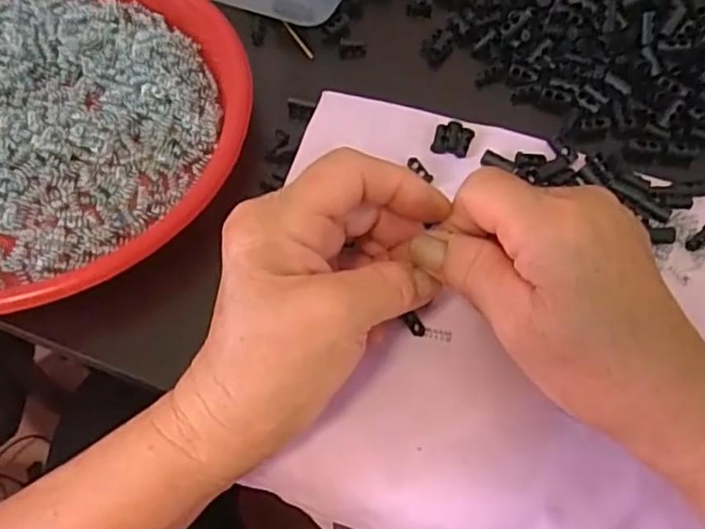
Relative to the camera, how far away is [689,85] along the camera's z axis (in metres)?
0.359

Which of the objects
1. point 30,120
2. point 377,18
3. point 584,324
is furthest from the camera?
point 377,18

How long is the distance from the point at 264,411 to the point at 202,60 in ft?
0.774

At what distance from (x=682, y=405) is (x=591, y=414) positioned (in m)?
0.029

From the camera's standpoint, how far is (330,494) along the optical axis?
0.919ft

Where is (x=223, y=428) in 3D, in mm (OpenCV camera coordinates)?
(-46, 59, 231)

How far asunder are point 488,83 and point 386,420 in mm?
221

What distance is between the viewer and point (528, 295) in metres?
0.218

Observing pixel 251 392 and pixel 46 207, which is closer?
pixel 251 392

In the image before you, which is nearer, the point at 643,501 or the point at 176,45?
the point at 643,501

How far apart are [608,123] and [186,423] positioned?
28.6 centimetres

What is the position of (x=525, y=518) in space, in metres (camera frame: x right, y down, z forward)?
(0.073, 0.107, 0.263)

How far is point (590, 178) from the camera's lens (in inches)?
13.45

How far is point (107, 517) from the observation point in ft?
0.753

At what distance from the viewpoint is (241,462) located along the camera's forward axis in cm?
23.8

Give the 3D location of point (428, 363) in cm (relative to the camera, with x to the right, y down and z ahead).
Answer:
(3.6, 4.7, 29.8)

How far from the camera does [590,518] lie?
25.9 cm

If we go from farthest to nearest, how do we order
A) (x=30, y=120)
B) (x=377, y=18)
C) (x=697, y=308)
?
1. (x=377, y=18)
2. (x=30, y=120)
3. (x=697, y=308)

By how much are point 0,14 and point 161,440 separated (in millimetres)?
284

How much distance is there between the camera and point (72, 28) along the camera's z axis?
1.238 ft

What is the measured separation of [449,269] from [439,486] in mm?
94

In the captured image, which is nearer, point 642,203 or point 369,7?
point 642,203

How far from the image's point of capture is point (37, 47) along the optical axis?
1.218ft
